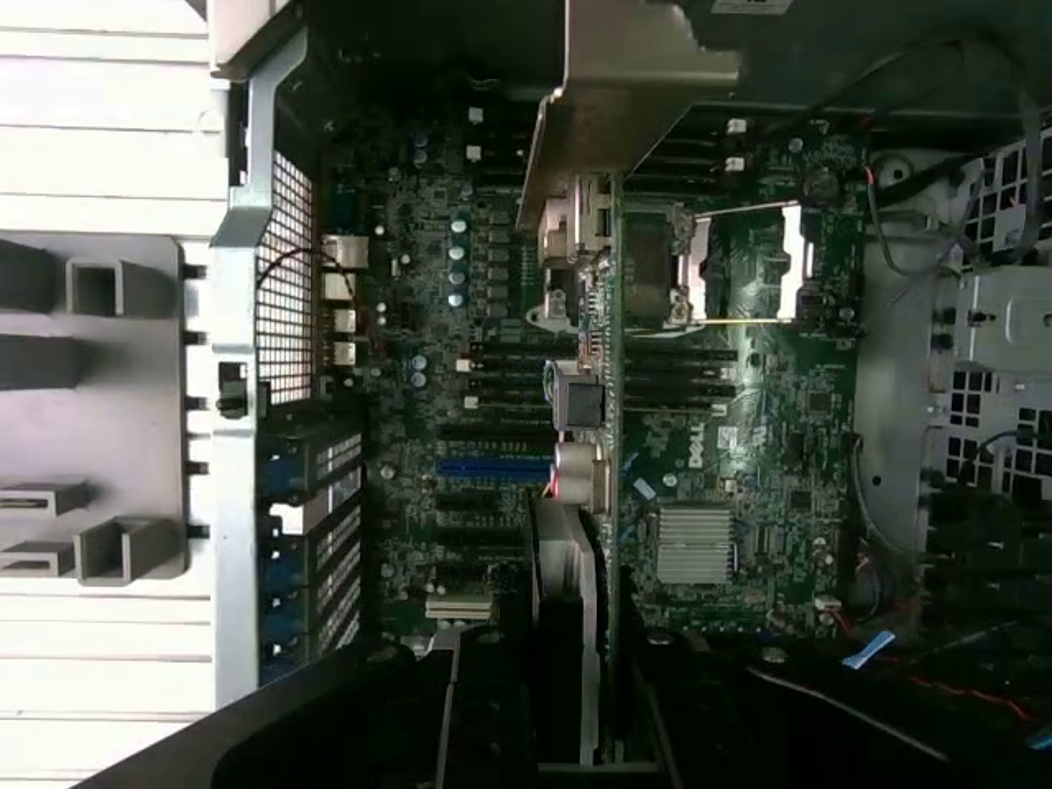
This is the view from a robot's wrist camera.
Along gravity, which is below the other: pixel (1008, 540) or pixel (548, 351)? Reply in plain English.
The one that's lower is pixel (548, 351).
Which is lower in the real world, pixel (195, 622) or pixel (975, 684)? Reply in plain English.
Of pixel (195, 622) and pixel (975, 684), pixel (195, 622) is lower.
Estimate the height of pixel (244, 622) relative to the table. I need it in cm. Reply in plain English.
Measured up from the table, pixel (244, 622) is at 16.5 centimetres.
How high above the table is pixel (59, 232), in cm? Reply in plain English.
Relative to the table, the height of pixel (59, 232) is 0.0 centimetres.
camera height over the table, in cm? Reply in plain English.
The lens's height over the table is 39.0 centimetres.
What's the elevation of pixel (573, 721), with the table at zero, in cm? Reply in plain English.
Pixel (573, 721) is 27.8 centimetres above the table.
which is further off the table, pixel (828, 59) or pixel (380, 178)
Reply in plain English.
The one that's higher is pixel (828, 59).
